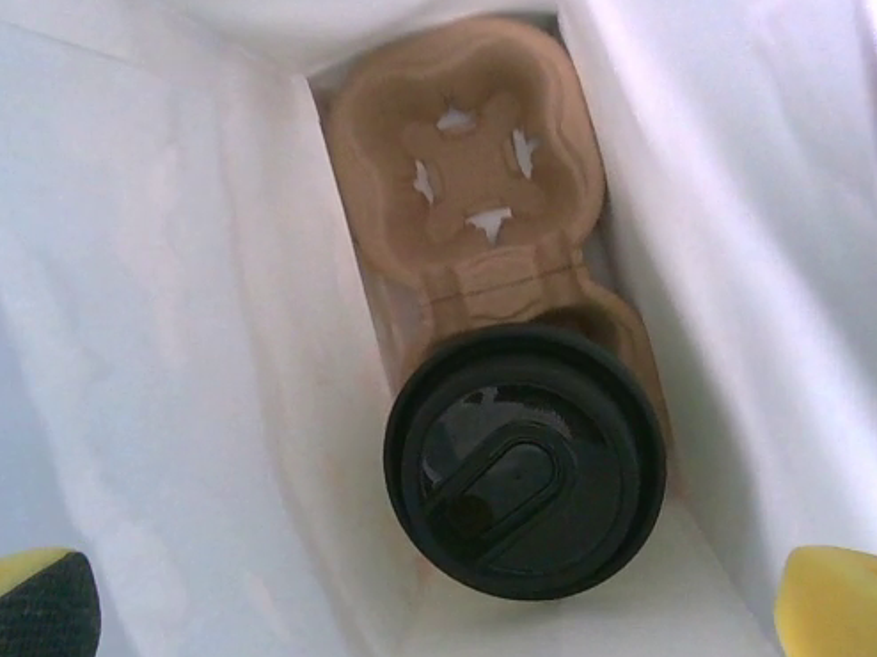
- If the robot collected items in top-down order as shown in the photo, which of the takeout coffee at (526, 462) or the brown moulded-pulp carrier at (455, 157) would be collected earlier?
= the brown moulded-pulp carrier
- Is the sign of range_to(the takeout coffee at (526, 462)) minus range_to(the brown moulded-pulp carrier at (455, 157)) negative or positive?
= negative
